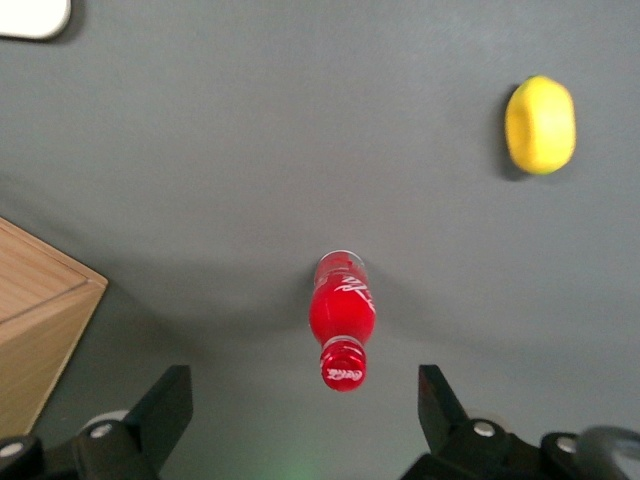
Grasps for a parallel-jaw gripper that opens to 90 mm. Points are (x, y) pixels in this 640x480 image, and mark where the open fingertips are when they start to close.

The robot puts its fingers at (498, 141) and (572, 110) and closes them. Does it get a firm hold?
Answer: Yes

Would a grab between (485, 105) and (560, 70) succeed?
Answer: No

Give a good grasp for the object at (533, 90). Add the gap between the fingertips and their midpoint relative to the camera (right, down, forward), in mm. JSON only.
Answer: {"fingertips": [[489, 124], [579, 117]], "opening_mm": 82, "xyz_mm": [190, -108, 347]}

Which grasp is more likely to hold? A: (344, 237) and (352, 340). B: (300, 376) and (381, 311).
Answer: B

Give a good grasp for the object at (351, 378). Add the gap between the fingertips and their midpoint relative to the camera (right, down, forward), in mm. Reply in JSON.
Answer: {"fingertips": [[303, 336], [378, 328]], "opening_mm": 50, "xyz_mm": [11, 61, 257]}

